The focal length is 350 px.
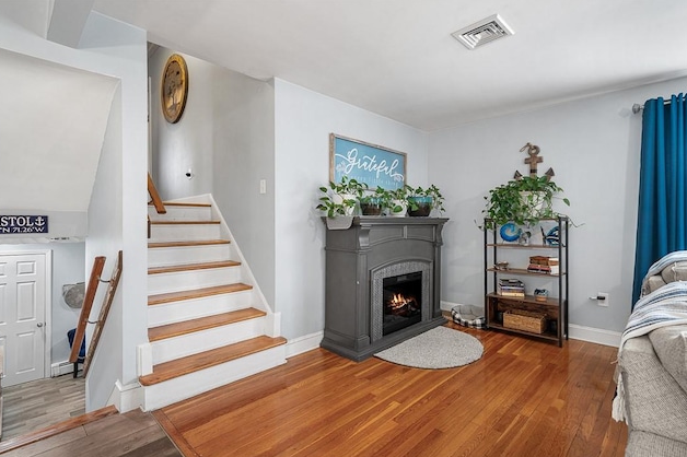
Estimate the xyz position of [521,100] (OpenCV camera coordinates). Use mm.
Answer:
(1745, -1262, 3412)

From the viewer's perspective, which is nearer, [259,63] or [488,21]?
[488,21]

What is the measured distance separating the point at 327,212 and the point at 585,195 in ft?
8.34

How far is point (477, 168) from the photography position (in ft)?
13.6

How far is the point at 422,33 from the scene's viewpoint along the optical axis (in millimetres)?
2180

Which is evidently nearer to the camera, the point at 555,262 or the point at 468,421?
the point at 468,421

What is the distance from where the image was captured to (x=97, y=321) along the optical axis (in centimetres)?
254

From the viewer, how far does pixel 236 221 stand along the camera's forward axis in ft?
11.1

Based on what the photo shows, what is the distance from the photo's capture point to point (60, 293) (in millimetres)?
5454

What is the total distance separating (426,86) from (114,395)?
11.0 feet

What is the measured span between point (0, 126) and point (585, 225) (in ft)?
15.8

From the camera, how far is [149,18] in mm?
2033

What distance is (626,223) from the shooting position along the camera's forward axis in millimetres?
3191

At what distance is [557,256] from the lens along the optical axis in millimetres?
3554

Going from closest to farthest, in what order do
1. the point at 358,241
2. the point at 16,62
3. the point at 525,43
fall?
the point at 16,62, the point at 525,43, the point at 358,241

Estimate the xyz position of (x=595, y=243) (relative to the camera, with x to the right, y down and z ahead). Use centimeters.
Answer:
(244, 14, 336)

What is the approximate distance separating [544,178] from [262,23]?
2.92m

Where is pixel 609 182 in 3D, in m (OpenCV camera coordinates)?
(2.51, -0.44, 3.27)

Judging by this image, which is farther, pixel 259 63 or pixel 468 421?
pixel 259 63

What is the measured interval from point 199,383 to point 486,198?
340 cm

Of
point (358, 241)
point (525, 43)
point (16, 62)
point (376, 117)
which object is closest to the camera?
point (16, 62)

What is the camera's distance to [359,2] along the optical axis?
187 cm

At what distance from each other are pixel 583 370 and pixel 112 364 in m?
3.49
